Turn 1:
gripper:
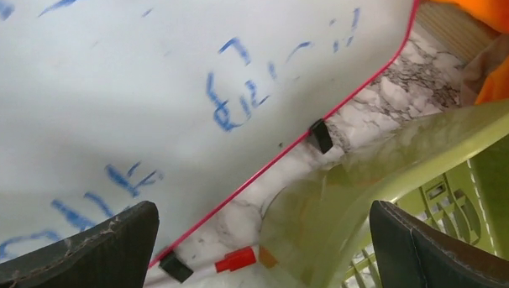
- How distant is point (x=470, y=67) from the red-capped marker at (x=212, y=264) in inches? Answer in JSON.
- {"value_in": 12.8}
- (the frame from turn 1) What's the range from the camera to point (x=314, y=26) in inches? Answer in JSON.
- {"value_in": 8.1}
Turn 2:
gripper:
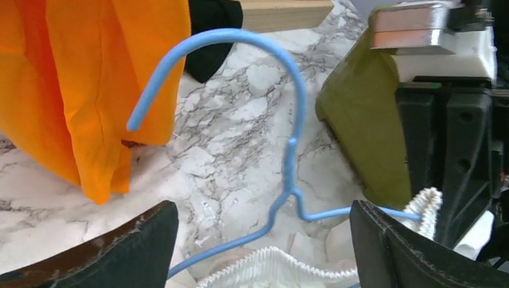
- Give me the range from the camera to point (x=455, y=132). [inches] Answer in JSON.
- {"value_in": 8.7}
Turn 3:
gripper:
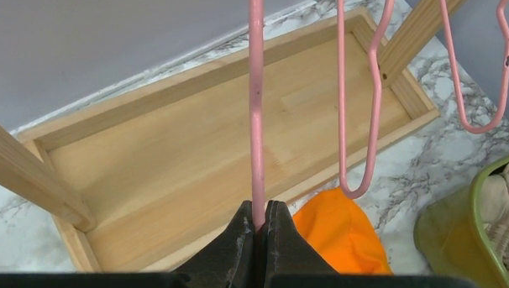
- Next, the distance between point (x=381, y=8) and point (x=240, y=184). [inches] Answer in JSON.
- {"value_in": 18.4}
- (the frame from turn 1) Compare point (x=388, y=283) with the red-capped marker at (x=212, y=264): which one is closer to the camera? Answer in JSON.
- {"value": "point (x=388, y=283)"}
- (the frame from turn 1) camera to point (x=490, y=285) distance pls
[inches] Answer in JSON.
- {"value_in": 2.4}
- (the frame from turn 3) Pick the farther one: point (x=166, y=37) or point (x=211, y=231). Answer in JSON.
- {"value": "point (x=166, y=37)"}
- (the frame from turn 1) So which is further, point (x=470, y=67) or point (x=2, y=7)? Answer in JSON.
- {"value": "point (x=470, y=67)"}
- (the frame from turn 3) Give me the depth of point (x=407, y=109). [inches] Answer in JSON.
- {"value_in": 24.5}
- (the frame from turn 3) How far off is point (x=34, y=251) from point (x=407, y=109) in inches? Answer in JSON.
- {"value_in": 23.6}
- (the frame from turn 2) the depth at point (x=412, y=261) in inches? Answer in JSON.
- {"value_in": 3.2}
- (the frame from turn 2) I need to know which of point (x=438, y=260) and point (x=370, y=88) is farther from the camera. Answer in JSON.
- {"value": "point (x=370, y=88)"}
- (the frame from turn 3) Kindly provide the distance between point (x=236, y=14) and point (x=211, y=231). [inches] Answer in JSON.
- {"value_in": 14.0}
